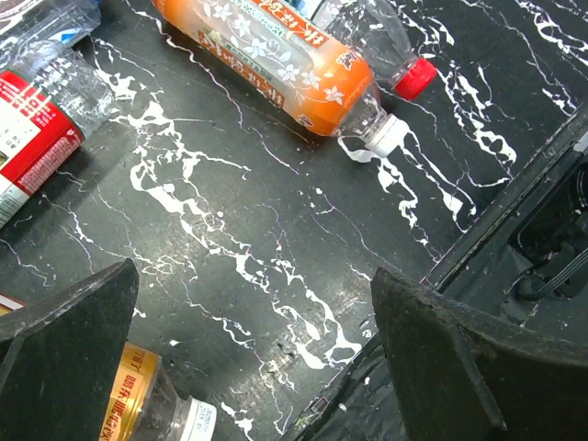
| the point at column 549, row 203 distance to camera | 37.0 cm. |
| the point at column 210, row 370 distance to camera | 26.9 cm. |
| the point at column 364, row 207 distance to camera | 32.9 cm. |
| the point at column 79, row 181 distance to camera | 27.8 cm. |
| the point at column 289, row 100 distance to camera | 29.3 cm. |
